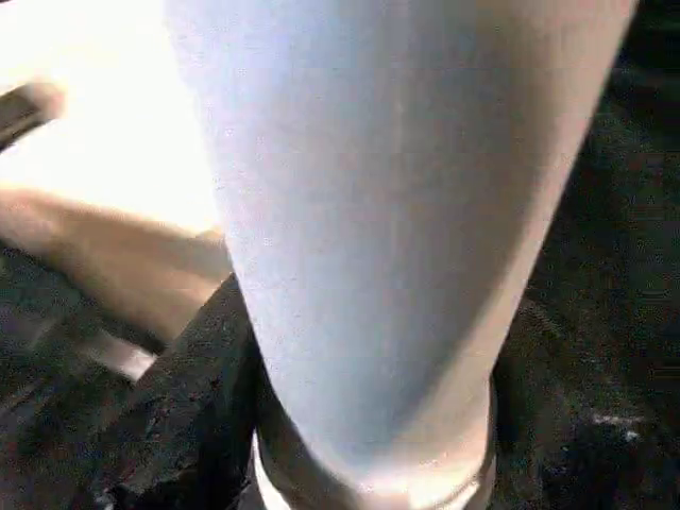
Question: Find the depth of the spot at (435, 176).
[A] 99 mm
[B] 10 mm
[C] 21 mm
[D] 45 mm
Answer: [D] 45 mm

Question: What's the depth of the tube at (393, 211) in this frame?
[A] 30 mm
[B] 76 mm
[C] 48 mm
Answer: [C] 48 mm

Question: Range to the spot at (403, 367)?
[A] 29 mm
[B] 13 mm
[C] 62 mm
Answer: [C] 62 mm

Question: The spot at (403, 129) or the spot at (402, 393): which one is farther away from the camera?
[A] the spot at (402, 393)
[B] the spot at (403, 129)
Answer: [A] the spot at (402, 393)

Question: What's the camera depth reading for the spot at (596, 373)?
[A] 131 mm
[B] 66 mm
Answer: [B] 66 mm

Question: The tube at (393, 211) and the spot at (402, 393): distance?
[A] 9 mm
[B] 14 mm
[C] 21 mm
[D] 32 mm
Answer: [D] 32 mm

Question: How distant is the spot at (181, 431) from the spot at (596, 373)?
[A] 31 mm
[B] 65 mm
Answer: [B] 65 mm

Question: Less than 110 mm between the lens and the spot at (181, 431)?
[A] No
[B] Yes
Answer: [B] Yes

